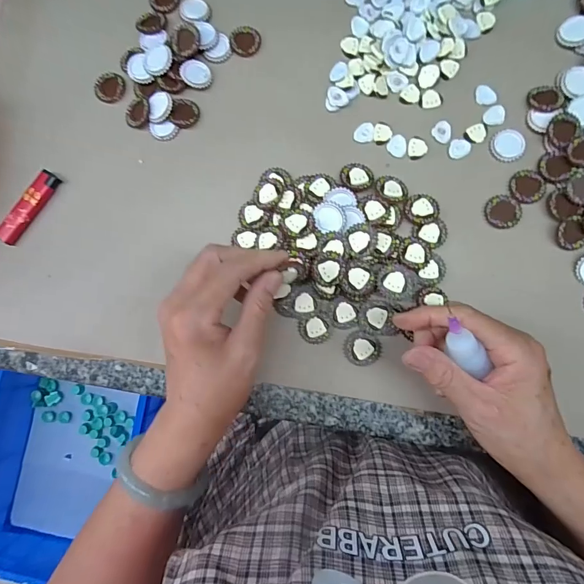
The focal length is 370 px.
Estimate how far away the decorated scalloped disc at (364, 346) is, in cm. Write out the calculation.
Edge pixels: (343, 348), (381, 348)
Real span ≈ 3.1 cm
Span in pixels = 381 − 343 = 38 px
Depth = focal length × real span ÷ span in pixels = 370 × 3.1 ÷ 38 = 30.2 cm
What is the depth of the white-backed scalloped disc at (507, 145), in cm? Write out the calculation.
Edge pixels: (489, 146), (525, 146)
Real span ≈ 3.1 cm
Span in pixels = 525 − 489 = 36 px
Depth = focal length × real span ÷ span in pixels = 370 × 3.1 ÷ 36 = 31.9 cm
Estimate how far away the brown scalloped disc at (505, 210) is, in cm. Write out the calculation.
Edge pixels: (483, 212), (522, 212)
Real span ≈ 3.2 cm
Span in pixels = 522 − 483 = 39 px
Depth = focal length × real span ÷ span in pixels = 370 × 3.2 ÷ 39 = 30.4 cm
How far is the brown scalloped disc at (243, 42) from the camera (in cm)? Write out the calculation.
Edge pixels: (229, 42), (261, 42)
Real span ≈ 3.0 cm
Span in pixels = 261 − 229 = 32 px
Depth = focal length × real span ÷ span in pixels = 370 × 3.0 ÷ 32 = 34.7 cm
